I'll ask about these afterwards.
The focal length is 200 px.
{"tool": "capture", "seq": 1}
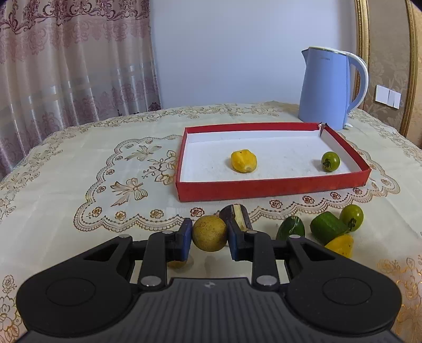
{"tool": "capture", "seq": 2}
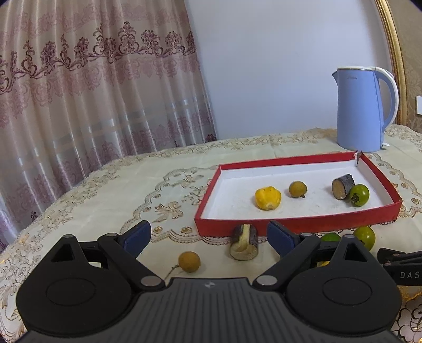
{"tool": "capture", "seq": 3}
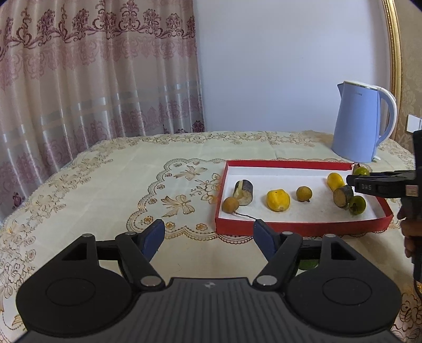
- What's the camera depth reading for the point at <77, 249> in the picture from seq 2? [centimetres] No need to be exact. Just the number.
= 7
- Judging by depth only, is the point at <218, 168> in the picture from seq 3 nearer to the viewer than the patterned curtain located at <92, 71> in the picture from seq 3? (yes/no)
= Yes.
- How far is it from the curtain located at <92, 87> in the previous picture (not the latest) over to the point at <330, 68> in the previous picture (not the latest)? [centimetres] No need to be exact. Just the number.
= 131
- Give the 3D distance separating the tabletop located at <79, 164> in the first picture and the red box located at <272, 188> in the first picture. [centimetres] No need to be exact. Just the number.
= 39
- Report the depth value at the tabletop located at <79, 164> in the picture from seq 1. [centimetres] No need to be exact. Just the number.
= 37
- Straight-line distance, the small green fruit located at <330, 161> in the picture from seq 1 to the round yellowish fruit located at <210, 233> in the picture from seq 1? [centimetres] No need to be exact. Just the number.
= 26
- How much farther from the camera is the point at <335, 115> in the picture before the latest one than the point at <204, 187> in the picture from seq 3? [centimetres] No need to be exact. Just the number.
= 61
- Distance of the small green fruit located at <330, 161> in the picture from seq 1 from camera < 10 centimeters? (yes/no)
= No.
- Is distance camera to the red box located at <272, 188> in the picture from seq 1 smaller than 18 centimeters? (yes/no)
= No.
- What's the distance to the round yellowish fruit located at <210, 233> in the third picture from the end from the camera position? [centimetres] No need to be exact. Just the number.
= 13
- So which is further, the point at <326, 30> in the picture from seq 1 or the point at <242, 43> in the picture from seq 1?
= point at <242, 43> in the picture from seq 1
